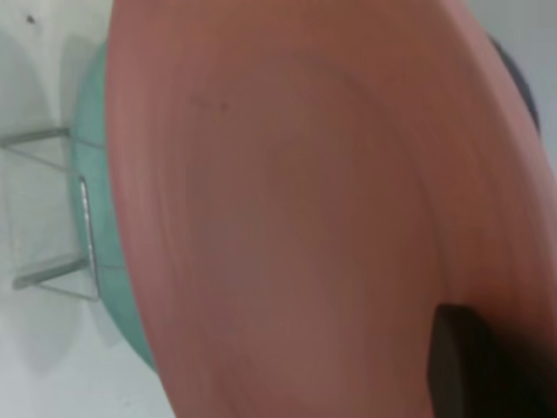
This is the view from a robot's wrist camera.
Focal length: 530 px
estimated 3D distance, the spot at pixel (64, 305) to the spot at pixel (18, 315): 1 in
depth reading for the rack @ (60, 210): 13 in
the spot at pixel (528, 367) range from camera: 4 in
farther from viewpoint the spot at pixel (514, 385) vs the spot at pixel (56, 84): the spot at pixel (56, 84)
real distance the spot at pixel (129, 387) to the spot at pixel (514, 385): 13 in
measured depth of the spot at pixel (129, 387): 15 in
